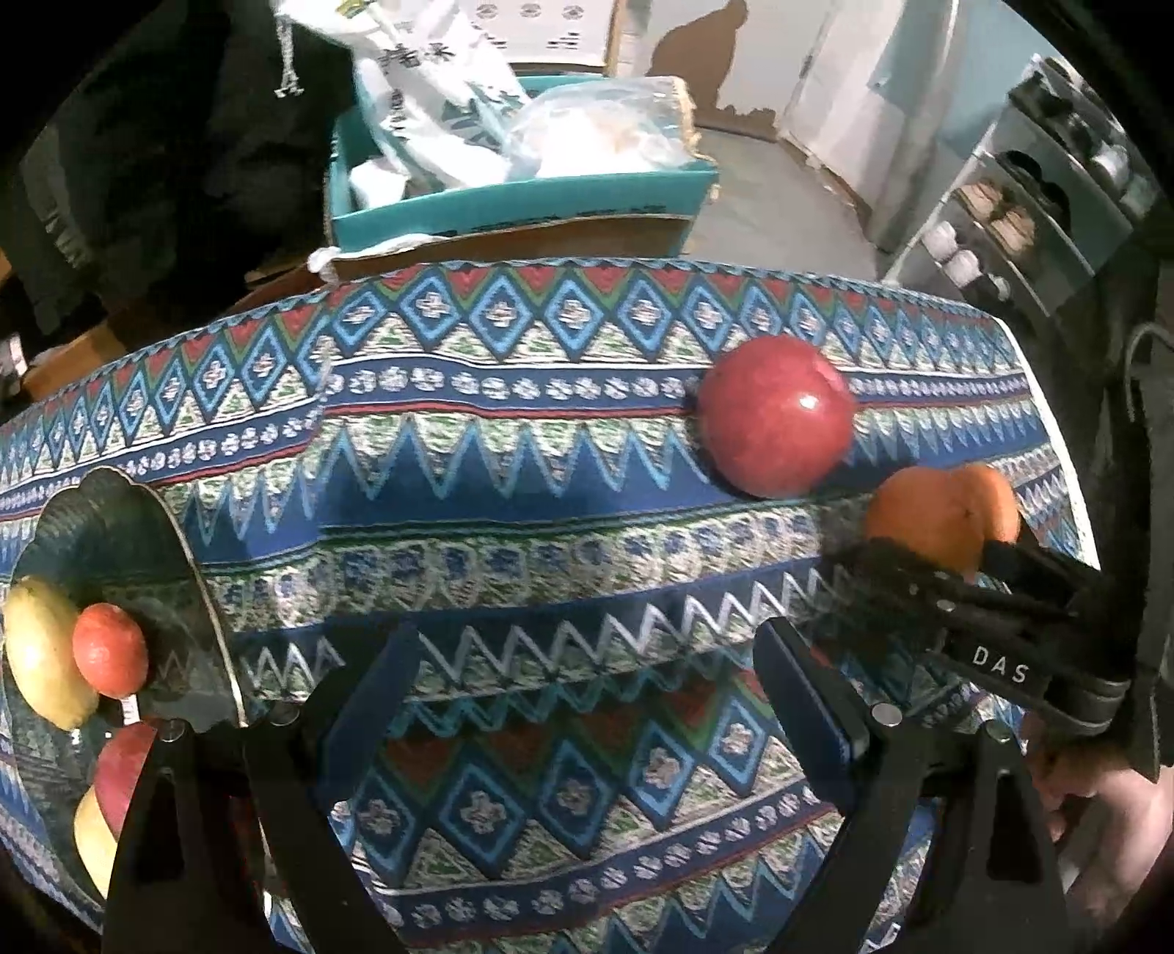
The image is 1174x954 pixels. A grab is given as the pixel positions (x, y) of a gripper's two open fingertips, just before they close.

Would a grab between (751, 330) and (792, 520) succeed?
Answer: Yes

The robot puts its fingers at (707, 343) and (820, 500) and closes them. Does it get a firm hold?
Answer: Yes

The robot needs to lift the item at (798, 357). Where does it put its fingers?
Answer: [[719, 332], [816, 509]]

